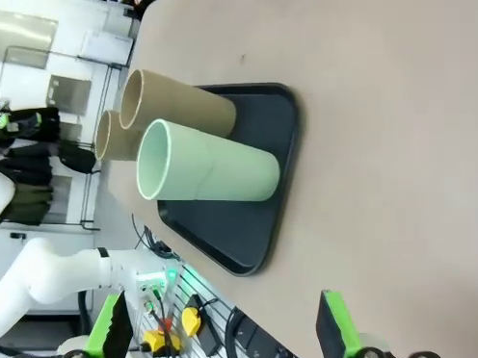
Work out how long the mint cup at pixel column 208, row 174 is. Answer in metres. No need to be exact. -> around 0.17m
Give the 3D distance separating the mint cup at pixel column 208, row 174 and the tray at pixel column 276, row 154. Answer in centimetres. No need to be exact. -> Somewhere around 12cm.
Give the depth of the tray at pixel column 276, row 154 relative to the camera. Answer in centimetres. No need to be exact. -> 44cm, roughly.
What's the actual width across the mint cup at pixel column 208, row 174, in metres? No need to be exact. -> I'd put it at 0.07m.
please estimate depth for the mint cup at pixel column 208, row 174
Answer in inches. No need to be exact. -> About 14in from the camera.
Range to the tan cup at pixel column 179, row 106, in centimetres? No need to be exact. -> It's roughly 46cm from the lens.
